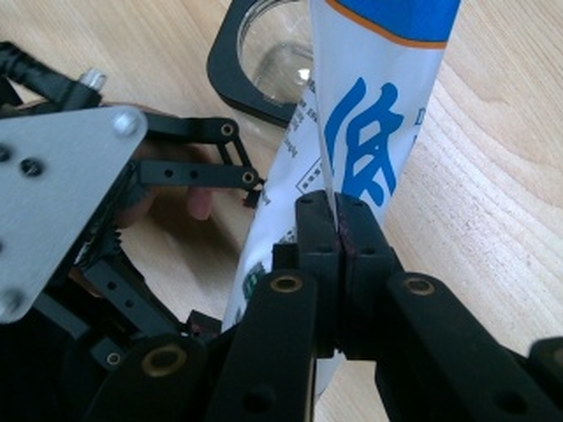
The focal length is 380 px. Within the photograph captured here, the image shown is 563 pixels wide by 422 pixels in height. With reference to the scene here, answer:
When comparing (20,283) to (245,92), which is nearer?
(20,283)

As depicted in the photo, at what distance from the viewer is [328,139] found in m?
0.110

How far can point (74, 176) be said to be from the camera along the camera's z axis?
11.2 cm

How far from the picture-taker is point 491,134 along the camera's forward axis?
24.9 cm

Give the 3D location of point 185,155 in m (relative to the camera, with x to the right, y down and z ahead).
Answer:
(-0.042, -0.024, 0.170)

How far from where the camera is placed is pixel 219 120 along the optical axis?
6.57 inches

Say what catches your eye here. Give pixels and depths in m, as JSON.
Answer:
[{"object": "worktop", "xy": [558, 132], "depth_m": 0.246}, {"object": "packet", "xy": [365, 113], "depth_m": 0.105}]

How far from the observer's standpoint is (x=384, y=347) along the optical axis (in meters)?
0.075

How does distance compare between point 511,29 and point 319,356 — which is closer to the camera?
point 319,356

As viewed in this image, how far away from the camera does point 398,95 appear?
102mm

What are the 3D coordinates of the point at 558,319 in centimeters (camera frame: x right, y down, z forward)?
(18.2, 7.1, 24.2)

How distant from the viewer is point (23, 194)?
0.104 m

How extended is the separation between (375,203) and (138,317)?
105mm

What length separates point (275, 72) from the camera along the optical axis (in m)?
0.258

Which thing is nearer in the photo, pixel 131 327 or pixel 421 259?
pixel 131 327

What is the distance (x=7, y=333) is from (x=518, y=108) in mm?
386

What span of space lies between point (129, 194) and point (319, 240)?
9.9 centimetres

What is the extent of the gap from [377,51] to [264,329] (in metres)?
0.072
